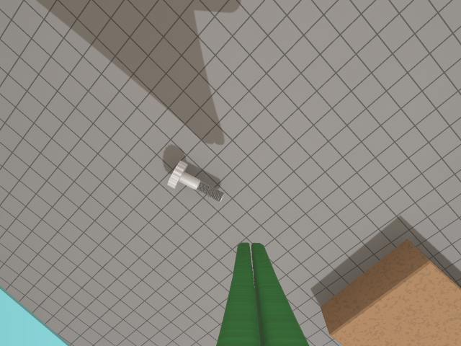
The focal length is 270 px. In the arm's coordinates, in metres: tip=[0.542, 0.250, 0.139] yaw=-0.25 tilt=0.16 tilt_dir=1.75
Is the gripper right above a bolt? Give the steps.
Bolt: at (192, 182)
Where the gripper would land: (249, 200)
Offset right in the image ≈ -0.030 m
Offset up in the image ≈ 0.013 m
Image right, in the arm's axes = (cos(yaw), sin(yaw)) = (cos(-0.25), sin(-0.25)) = (0.969, -0.247)
Image up, in the arm's axes = (-sin(yaw), cos(yaw)) = (0.247, 0.969)
Move = offset right × image right + offset up × image up = -0.030 × (0.969, -0.247) + 0.013 × (0.247, 0.969) = (-0.026, 0.020) m
Goal = tip + move = (0.542, 0.250) + (-0.026, 0.020) = (0.516, 0.270) m
Distance to move = √((-0.026)² + 0.020²) = 0.033 m
Lined up (within 0.02 m)? 0.033 ≥ 0.02, so no
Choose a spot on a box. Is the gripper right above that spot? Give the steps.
Box: at (397, 304)
Where the gripper would land: (249, 200)
Offset right in the image ≈ 0.079 m
Offset up in the image ≈ -0.045 m
Image right, in the arm's axes = (cos(yaw), sin(yaw)) = (cos(-0.25), sin(-0.25)) = (0.969, -0.247)
Image up, in the arm's axes = (-sin(yaw), cos(yaw)) = (0.247, 0.969)
Move = offset right × image right + offset up × image up = 0.079 × (0.969, -0.247) + (-0.045) × (0.247, 0.969) = (0.065, -0.063) m
Goal = tip + move = (0.542, 0.250) + (0.065, -0.063) = (0.607, 0.187) m
Distance to move = √(0.065² + (-0.063)²) = 0.091 m
Lined up (within 0.02 m)? 0.091 ≥ 0.02, so no
